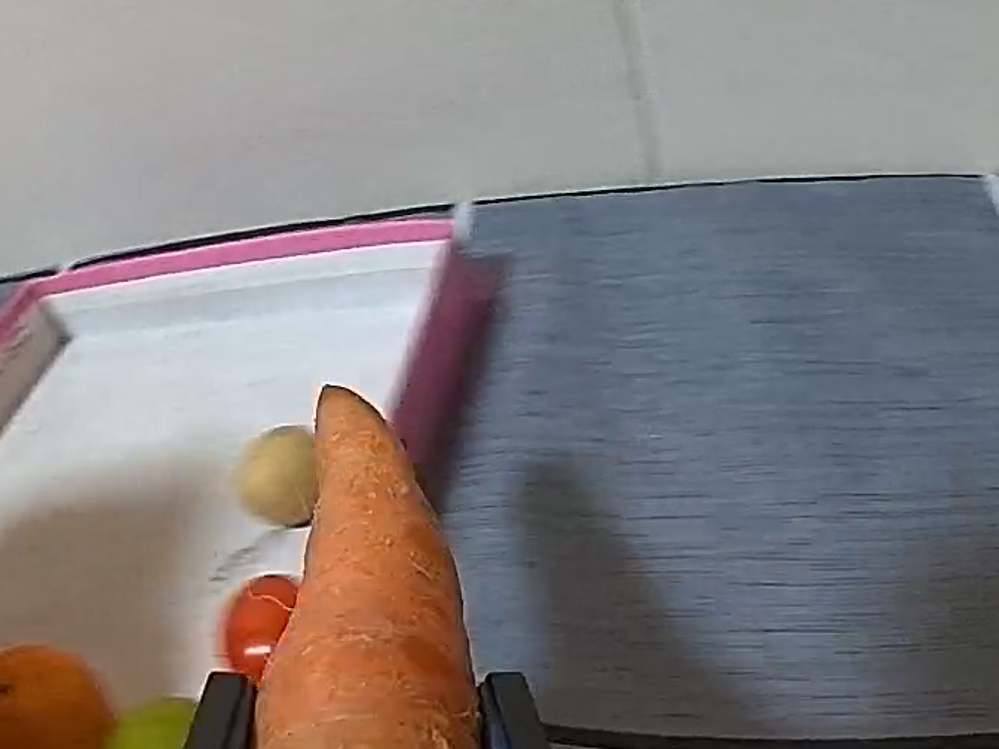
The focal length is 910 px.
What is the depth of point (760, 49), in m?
0.26
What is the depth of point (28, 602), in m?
0.26
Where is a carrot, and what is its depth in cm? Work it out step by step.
Location: (377, 651)
Endpoints: (257, 699), (474, 699)
Size in the image = 474 - 257 = 217 px
True size ≈ 2.7 cm
Distance from the camera = focal length · true size / size in the image = 910 · 2.7 / 217 = 11.3 cm
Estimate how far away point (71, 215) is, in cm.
39.7
